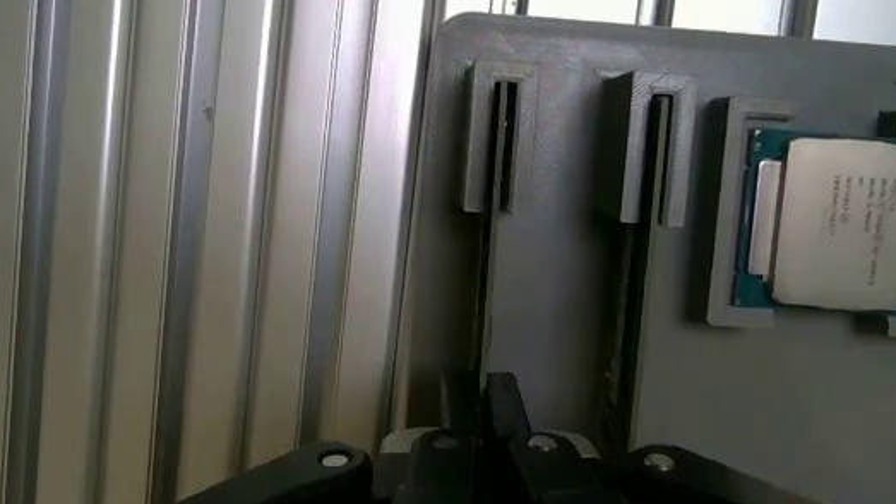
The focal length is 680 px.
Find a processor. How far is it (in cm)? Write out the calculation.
Position in the image: (843, 216)
Opposite edges: (837, 310), (850, 137)
Apparent size = sqrt((850 - 837)^2 + (310 - 137)^2) = 173 px
Actual size: about 4.3 cm
Distance from the camera = focal length * actual size / apparent size = 680 * 4.3 / 173 = 16.9 cm
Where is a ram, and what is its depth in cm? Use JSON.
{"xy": [483, 278], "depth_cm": 16.5}
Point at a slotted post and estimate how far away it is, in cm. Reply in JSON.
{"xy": [492, 132], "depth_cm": 15.6}
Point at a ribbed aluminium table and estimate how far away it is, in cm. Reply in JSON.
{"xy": [134, 210], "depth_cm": 18.2}
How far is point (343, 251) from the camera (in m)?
0.19
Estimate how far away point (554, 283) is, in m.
0.18
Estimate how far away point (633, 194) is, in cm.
15.3
